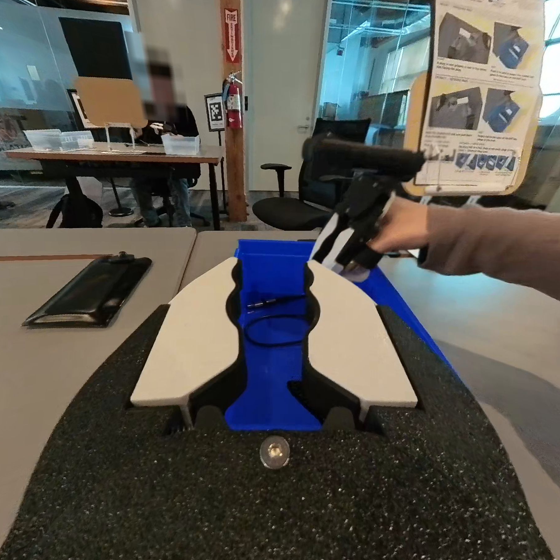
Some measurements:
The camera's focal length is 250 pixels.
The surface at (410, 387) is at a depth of 6.5 cm.
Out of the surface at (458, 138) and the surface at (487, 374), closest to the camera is the surface at (487, 374).
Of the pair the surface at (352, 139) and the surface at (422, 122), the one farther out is the surface at (352, 139).
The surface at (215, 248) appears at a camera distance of 61.6 cm.
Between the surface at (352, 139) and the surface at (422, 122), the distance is 123.2 cm.
